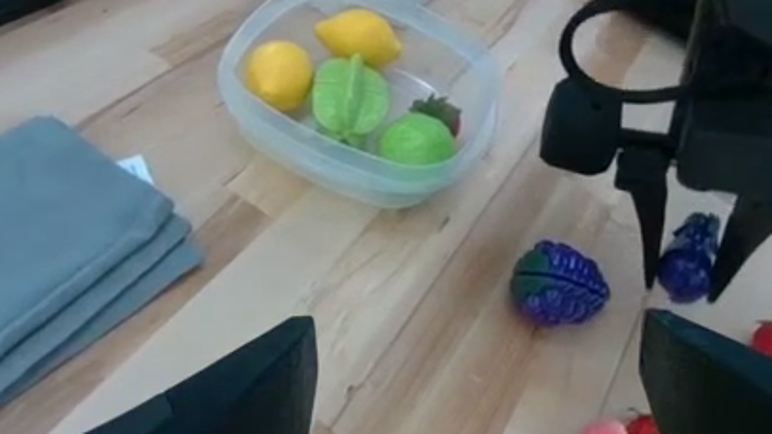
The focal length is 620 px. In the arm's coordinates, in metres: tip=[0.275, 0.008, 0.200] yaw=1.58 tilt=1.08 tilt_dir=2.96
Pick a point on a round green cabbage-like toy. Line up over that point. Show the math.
Round green cabbage-like toy: pixel (415, 141)
Spot straight below the gripper: below the image
Offset right in the image: about 0.039 m
Offset up in the image: about 0.227 m
Image right, in the arm's axes = (cos(yaw), sin(yaw)) = (cos(1.58), sin(1.58)) = (-0.009, 1.000)
Image up, in the arm's axes = (-sin(yaw), cos(yaw)) = (-1.000, -0.009)
Move = offset right * image right + offset up * image up = 0.039 * (-0.009, 1.000) + 0.227 * (-1.000, -0.009) = (-0.227, 0.037) m
New position = tip + move = (0.275, 0.008) + (-0.227, 0.037) = (0.048, 0.045) m
Length of the move = sqrt((-0.227)^2 + 0.037^2) = 0.230 m
Lined up already (within 0.02 m)? 0.230 >= 0.02, so no
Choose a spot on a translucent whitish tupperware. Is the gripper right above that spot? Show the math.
Translucent whitish tupperware: pixel (305, 4)
Spot straight below the gripper: below the image
Offset right in the image: about -0.042 m
Offset up in the image: about 0.357 m
Image right, in the arm's axes = (cos(yaw), sin(yaw)) = (cos(1.58), sin(1.58)) = (-0.009, 1.000)
Image up, in the arm's axes = (-sin(yaw), cos(yaw)) = (-1.000, -0.009)
Move = offset right * image right + offset up * image up = -0.042 * (-0.009, 1.000) + 0.357 * (-1.000, -0.009) = (-0.357, -0.045) m
New position = tip + move = (0.275, 0.008) + (-0.357, -0.045) = (-0.082, -0.037) m
Length of the move = sqrt((-0.357)^2 + (-0.045)^2) = 0.360 m
Lined up (within 0.02 m)? 0.360 >= 0.02, so no
